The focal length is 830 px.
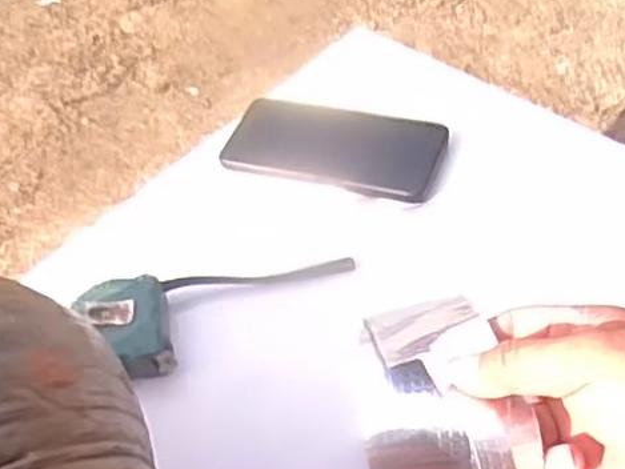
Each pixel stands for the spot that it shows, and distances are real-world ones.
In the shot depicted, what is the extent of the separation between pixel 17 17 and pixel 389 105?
3.358ft

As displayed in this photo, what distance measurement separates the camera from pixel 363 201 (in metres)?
0.600

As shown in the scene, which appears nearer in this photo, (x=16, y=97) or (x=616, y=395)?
(x=616, y=395)

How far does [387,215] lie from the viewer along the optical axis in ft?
1.922

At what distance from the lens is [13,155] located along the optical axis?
4.031ft

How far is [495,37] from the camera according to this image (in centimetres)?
128.0

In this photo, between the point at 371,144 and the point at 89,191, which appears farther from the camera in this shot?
the point at 89,191

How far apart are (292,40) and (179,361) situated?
897 mm

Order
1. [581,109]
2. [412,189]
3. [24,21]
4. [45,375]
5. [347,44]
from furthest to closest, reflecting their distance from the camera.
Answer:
1. [24,21]
2. [581,109]
3. [347,44]
4. [412,189]
5. [45,375]

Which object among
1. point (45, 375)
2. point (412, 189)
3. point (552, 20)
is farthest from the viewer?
point (552, 20)

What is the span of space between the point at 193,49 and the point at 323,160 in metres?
0.798

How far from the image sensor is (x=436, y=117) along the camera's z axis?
63.3 centimetres

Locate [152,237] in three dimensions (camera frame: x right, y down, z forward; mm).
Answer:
(-112, 2, 587)

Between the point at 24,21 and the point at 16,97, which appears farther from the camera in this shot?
the point at 24,21

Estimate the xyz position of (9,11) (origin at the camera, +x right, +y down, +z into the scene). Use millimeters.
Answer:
(-528, -390, 1471)

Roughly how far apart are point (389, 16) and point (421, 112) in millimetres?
756

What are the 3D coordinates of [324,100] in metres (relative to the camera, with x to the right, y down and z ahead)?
(0.010, -0.107, 0.660)

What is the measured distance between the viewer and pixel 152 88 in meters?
1.307

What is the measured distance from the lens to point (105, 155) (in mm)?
1218

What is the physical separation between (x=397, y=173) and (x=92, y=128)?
2.498 ft

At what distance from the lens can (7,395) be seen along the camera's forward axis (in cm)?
28.5

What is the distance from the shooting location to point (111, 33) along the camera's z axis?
139.4 cm

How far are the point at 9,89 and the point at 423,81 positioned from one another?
875mm
